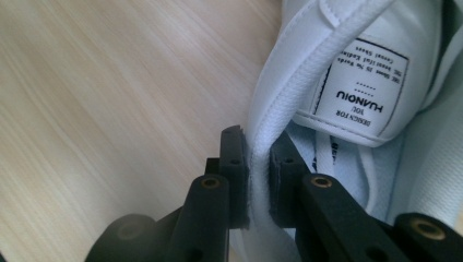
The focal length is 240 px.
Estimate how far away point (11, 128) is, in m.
0.184
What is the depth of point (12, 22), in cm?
19.7
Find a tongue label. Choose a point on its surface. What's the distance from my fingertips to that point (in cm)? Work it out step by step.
Where the fingertips would meet: at (249, 144), depth ≈ 11.2 cm
Tongue label: at (360, 84), depth ≈ 13.6 cm
Forward = object depth - fingertip depth = 13.6 - 11.2 = 2.4 cm
Right of the fingertips ≈ 6.6 cm
Down from the fingertips ≈ -3.3 cm
Straight-line distance = √(forward² + right² + down²) = √(2.4² + 6.6² + (-3.3)²) = 7.8 cm
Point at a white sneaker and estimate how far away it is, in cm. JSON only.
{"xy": [351, 103], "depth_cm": 12.1}
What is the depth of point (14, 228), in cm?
17.3
